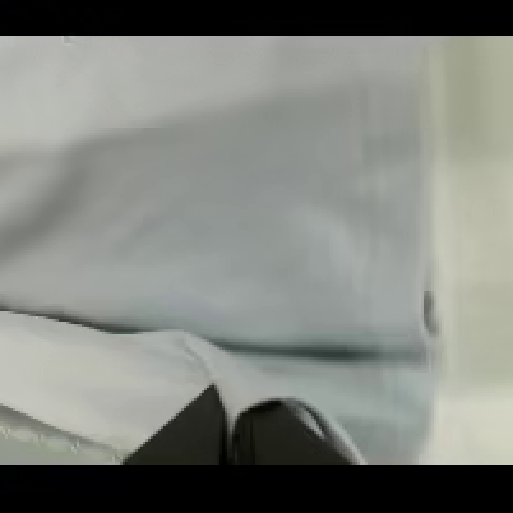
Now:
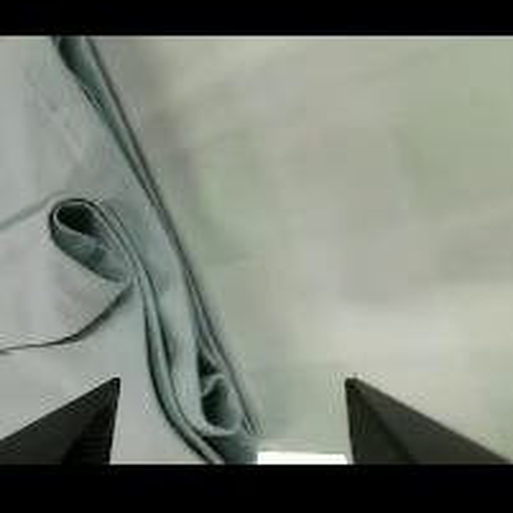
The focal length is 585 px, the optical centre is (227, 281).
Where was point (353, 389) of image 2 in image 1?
on the gripper
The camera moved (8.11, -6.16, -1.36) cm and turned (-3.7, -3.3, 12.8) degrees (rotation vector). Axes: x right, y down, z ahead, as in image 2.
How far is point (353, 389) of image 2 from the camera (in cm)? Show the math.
Same point in image 1: it moves with the camera, so can't triangulate
Depth by eye ≈ 18.8 cm
